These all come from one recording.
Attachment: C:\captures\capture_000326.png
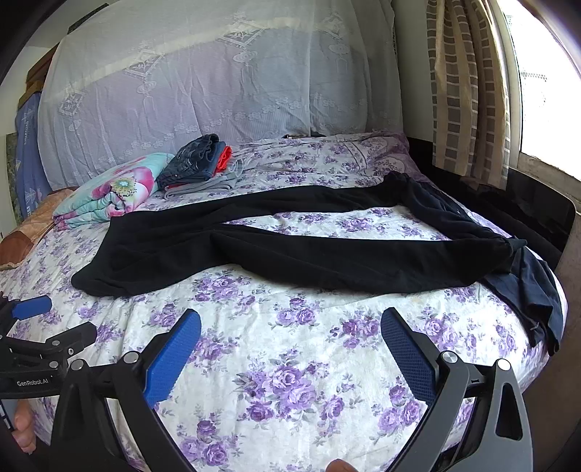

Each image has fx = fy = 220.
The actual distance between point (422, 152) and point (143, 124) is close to 1.18m.
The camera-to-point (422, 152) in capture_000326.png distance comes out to 0.73m.
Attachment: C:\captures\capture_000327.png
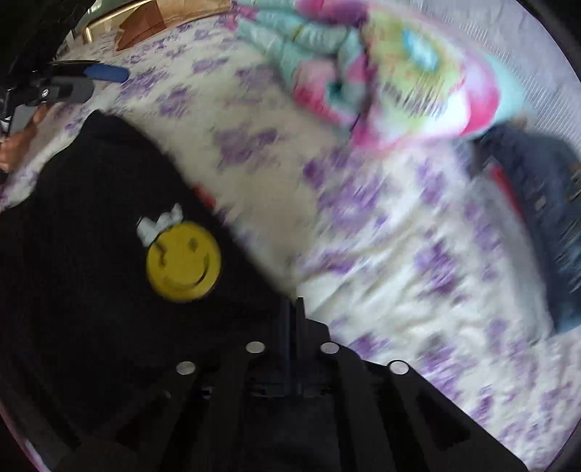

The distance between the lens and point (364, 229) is 0.14m.
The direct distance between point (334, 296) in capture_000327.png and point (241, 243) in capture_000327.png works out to 0.06m.
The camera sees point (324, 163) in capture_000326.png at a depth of 0.74m.
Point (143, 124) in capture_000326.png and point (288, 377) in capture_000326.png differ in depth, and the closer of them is point (288, 377) in capture_000326.png.
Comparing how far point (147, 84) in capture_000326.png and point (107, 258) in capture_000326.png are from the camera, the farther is point (147, 84) in capture_000326.png.
